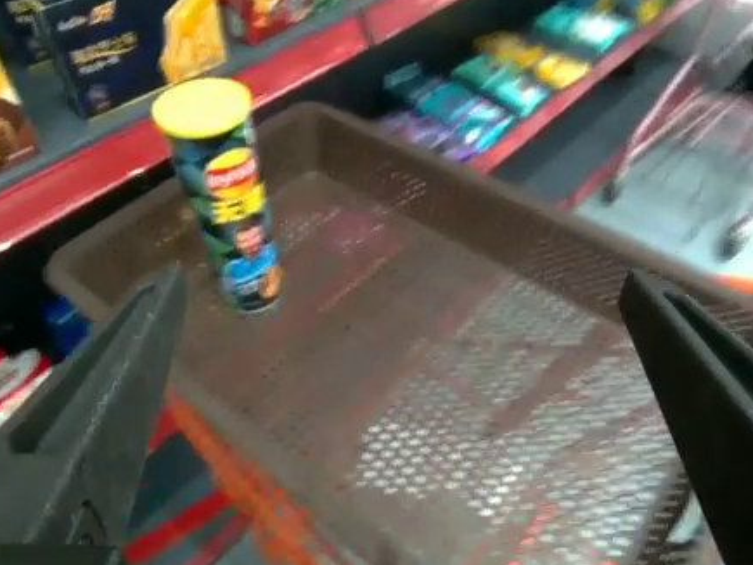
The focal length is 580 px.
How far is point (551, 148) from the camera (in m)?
1.494
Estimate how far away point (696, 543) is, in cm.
34.3
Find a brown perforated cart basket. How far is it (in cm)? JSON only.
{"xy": [423, 422], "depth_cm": 47.0}
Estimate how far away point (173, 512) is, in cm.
106.4
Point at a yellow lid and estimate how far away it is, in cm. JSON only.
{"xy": [203, 108], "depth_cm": 41.5}
